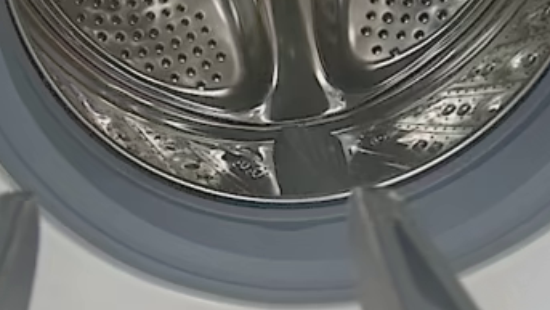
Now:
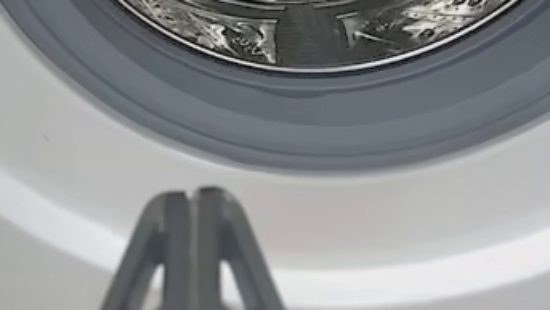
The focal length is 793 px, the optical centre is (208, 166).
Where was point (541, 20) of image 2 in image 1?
[529, 131]
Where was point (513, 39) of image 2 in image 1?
[505, 153]
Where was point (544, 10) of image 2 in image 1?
[531, 121]
